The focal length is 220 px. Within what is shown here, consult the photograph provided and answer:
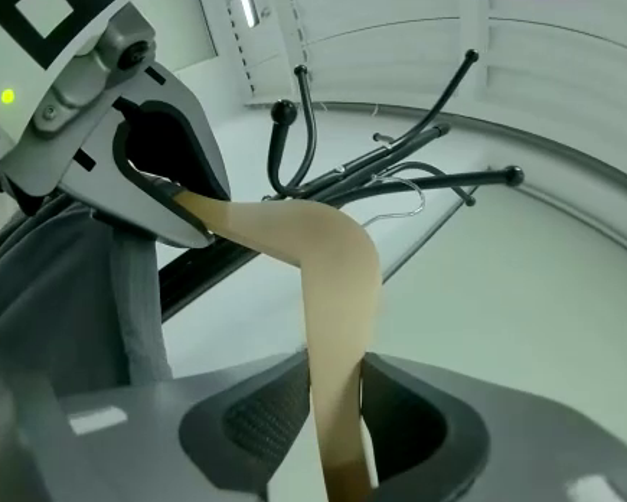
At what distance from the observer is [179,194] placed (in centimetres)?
16.1

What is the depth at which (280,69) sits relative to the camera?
247.1cm

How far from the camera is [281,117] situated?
0.158 m

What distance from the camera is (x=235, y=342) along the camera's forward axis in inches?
21.09

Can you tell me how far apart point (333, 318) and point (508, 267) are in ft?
2.907

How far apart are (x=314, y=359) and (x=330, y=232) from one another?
0.223ft

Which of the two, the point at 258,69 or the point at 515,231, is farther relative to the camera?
the point at 258,69

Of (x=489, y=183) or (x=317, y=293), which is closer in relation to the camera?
(x=317, y=293)

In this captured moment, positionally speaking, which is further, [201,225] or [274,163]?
[274,163]

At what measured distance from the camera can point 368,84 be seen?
1.628 m

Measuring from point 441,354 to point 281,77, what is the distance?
3472 millimetres

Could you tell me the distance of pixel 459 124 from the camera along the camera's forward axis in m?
1.134

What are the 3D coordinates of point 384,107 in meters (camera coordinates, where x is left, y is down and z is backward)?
(-0.561, -1.210, -1.555)

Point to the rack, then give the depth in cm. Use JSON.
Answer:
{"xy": [375, 166], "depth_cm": 28.9}

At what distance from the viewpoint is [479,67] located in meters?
0.785

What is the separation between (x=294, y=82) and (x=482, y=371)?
2938 mm

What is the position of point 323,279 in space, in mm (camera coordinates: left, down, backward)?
(-5, 15, -114)

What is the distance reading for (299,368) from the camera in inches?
3.85
